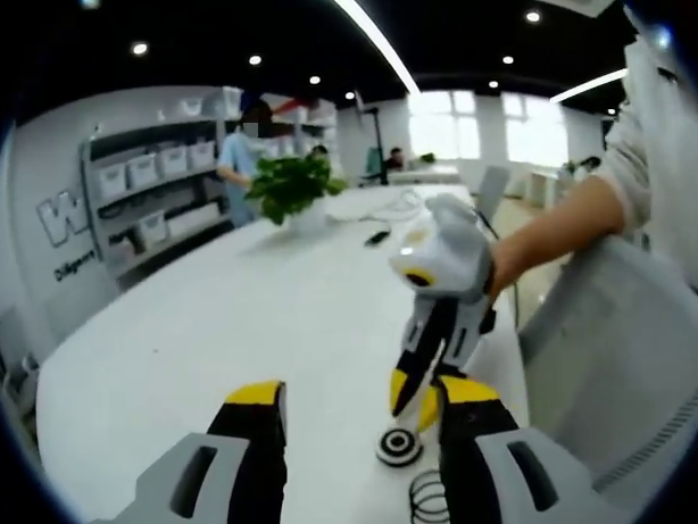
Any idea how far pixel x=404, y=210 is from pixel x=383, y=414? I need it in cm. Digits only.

90.1

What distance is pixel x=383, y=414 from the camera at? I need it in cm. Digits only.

21.4

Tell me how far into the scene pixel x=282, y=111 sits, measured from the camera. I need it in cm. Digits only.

310.5

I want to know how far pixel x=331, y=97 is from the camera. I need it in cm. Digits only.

413.8

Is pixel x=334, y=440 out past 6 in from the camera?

yes

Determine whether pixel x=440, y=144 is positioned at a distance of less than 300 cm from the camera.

no

